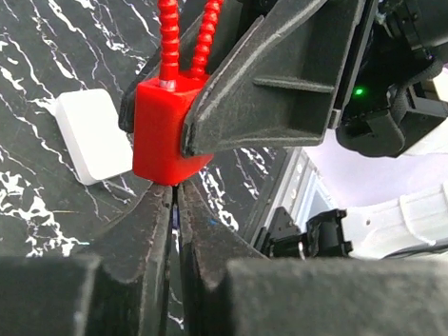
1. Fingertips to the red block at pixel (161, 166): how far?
2.2 centimetres
